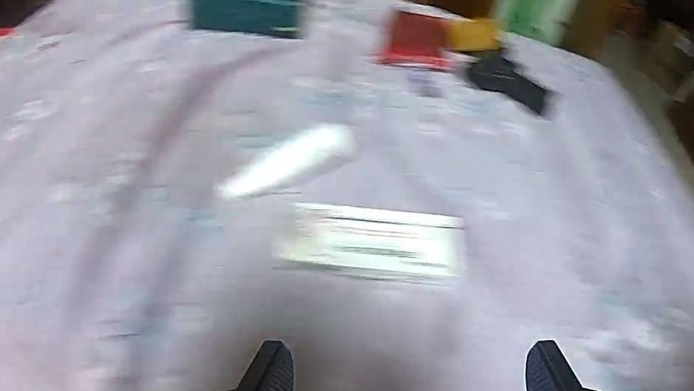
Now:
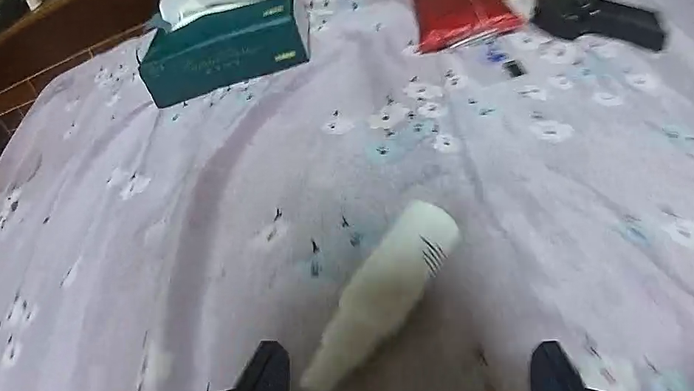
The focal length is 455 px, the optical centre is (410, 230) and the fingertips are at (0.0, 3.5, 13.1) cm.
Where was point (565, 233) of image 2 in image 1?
[412, 179]
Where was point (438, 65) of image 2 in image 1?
[384, 72]
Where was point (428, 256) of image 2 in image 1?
[323, 149]
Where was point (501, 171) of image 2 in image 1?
[389, 138]
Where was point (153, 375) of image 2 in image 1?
[122, 180]
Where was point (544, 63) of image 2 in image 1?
[455, 95]
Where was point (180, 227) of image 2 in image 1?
[176, 99]
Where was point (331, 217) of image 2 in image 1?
[274, 123]
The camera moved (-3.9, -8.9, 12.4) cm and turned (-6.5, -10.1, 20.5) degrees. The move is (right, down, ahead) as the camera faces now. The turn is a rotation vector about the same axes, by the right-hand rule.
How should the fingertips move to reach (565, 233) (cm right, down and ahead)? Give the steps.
In image 1: (412, 179)
Lens distortion: small
Without the rotation = (412, 179) rotated by (6.5, 10.1, -20.5) degrees = (464, 114)
Shift in y = 114 − 233 = -119 px
Pixels from centre = 114 − 230 = -116 px
Depth = (focal length × move down − pixels from centre × move ahead) / shift = (455 × (-8.9) − (-116) × 12.4) / (-119) = (-4049.5 − (-1438.4)) / (-119) = -2611.1 / (-119) = 21.9 cm
Right of the camera ≈ 7.8 cm
Down from the camera ≈ 0.1 cm
From the fingertips = (right, down, depth) − fingertips = (7.8, 0.1, 21.9) − (0.0, 3.5, 13.1) = (7.8, -3.4, 8.8) cm
Is that point where the fingertips would close? no
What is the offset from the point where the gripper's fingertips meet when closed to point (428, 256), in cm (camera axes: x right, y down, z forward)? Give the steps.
In image 1: (323, 149)
Lens distortion: small
Without the rotation = (323, 149) rotated by (6.5, 10.1, -20.5) degrees = (370, 120)
Shift in y = 120 − 256 = -136 px
Pixels from centre = 120 − 230 = -110 px
Depth = (focal length × move down − pixels from centre × move ahead) / shift = (455 × (-8.9) − (-110) × 12.4) / (-136) = (-4049.5 − (-1364)) / (-136) = -2685.5 / (-136) = 19.7 cm
Right of the camera = (x − centre x) × depth / focal length = (428 − 410) × 19.7 / 455 = 0.8 cm
Down from the camera = (y − centre y) × depth / focal length = (256 − 230) × 19.7 / 455 = 1.1 cm
From the fingertips = (right, down, depth) − fingertips = (0.8, 1.1, 19.7) − (0.0, 3.5, 13.1) = (0.8, -2.4, 6.6) cm
Is that point where the fingertips would close? no
